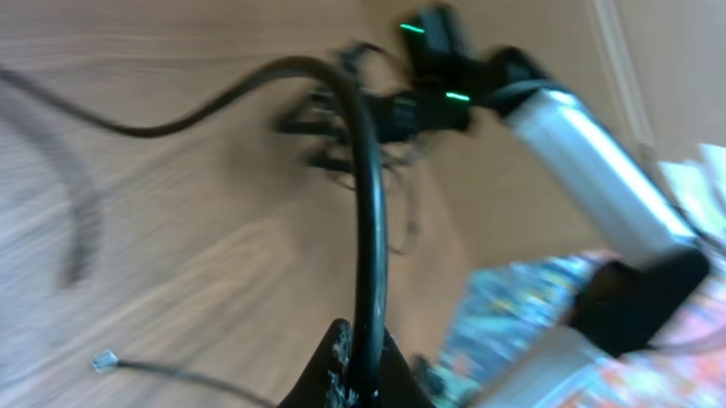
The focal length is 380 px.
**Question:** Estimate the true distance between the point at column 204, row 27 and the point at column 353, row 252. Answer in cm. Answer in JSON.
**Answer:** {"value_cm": 38.5}

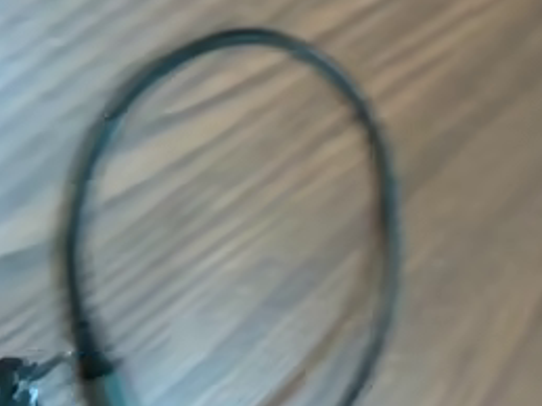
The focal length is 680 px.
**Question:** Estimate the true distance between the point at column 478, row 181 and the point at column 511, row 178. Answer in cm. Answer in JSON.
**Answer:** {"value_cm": 2.3}

